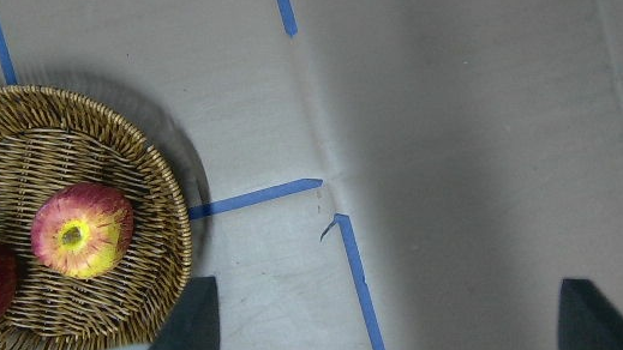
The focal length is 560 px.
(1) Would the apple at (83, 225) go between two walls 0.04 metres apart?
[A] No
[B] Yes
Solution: A
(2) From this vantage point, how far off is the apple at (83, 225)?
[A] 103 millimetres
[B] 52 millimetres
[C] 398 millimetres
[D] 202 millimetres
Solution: C
